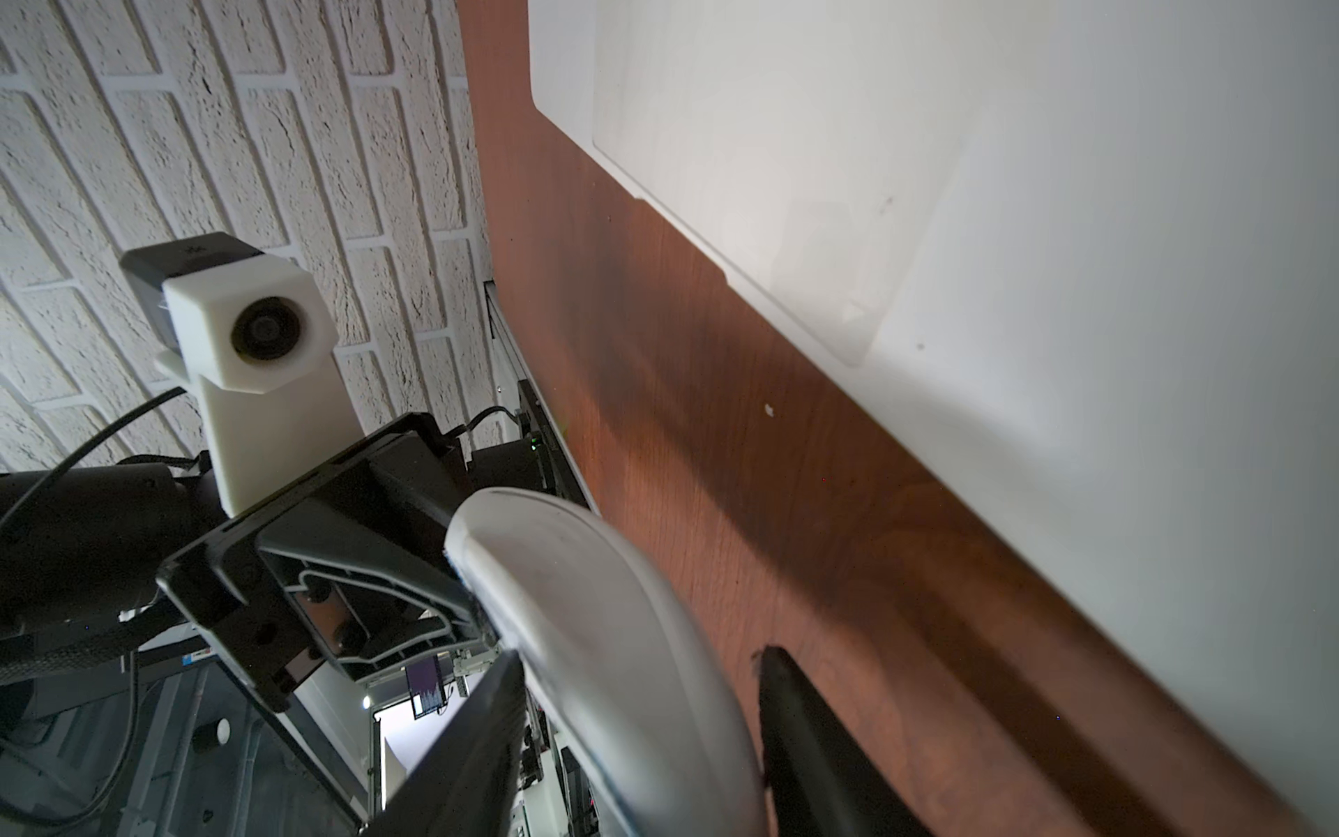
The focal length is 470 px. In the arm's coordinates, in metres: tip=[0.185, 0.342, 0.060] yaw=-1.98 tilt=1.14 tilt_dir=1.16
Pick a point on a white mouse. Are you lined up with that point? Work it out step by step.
White mouse: pixel (600, 636)
Spot straight below the gripper: (838, 595)
Error right in the picture ~ -0.003 m
Error up in the picture ~ 0.014 m (measured parallel to the ground, though from here the point appears below the landing spot)
Picture right, in the arm's axes = (cos(yaw), sin(yaw)) = (cos(-1.98), sin(-1.98)) = (-0.398, -0.917)
Picture up, in the arm's axes = (-sin(yaw), cos(yaw)) = (0.917, -0.398)
Move = error right * picture right + error up * picture up = -0.003 * (-0.398, -0.917) + 0.014 * (0.917, -0.398) = (0.014, -0.003) m
Goal = tip + move = (0.185, 0.342) + (0.014, -0.003) = (0.199, 0.339) m
Distance to move = sqrt(0.014**2 + (-0.003)**2) = 0.014 m
Lined up (within 0.02 m)? 0.014 < 0.02, so yes
